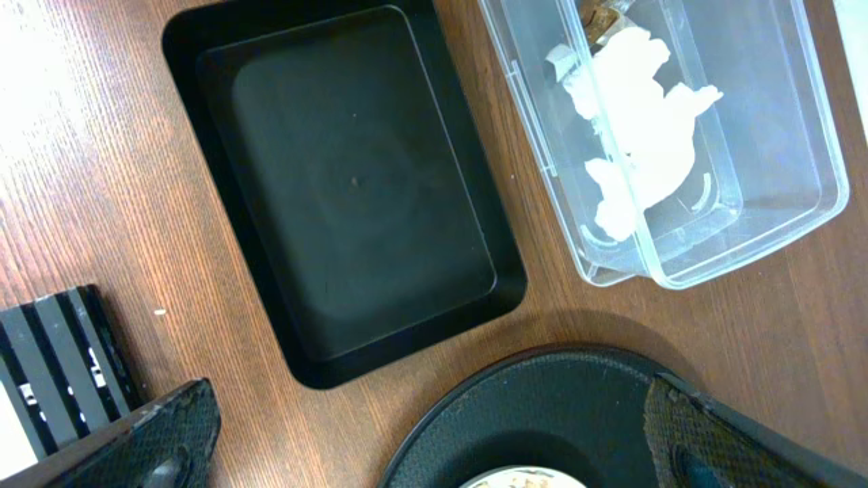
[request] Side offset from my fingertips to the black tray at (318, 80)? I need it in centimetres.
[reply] Left: 9.0 centimetres.
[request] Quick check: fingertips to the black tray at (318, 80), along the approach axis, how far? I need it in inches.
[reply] About 11.4 inches.
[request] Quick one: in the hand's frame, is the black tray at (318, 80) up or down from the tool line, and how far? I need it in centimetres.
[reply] Up: 3.7 centimetres.
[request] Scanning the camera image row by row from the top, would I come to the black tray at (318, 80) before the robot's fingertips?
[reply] Yes.
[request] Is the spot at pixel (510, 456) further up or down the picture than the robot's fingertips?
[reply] Down.
